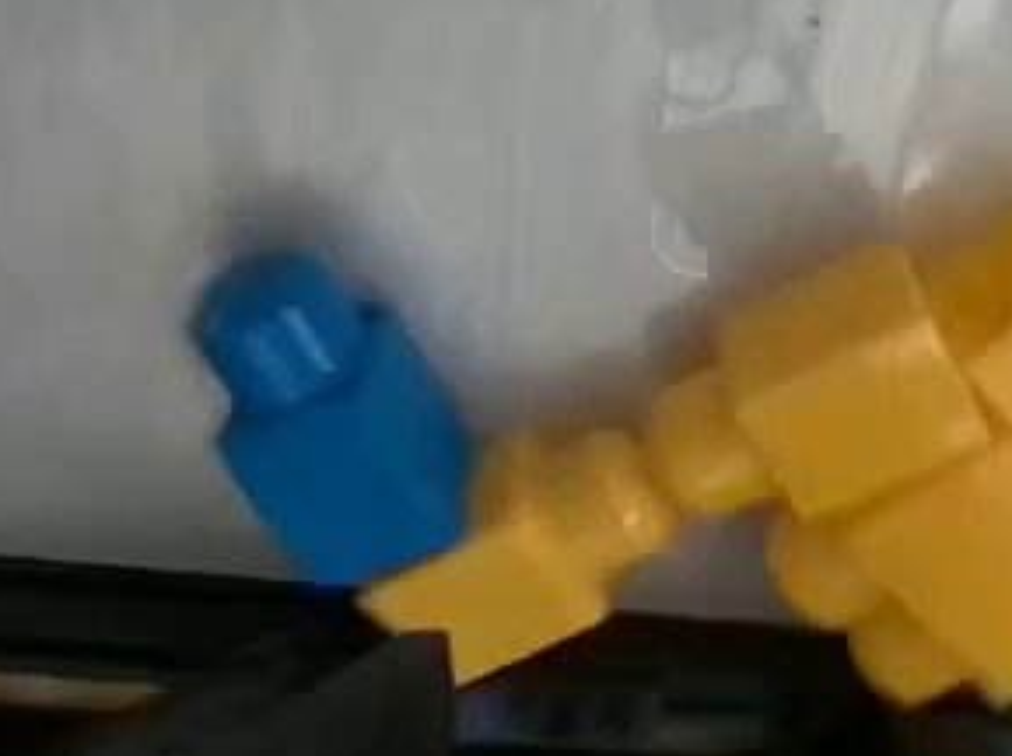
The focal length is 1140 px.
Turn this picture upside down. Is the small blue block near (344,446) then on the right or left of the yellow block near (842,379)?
right
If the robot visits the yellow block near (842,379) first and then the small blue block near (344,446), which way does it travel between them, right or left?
left
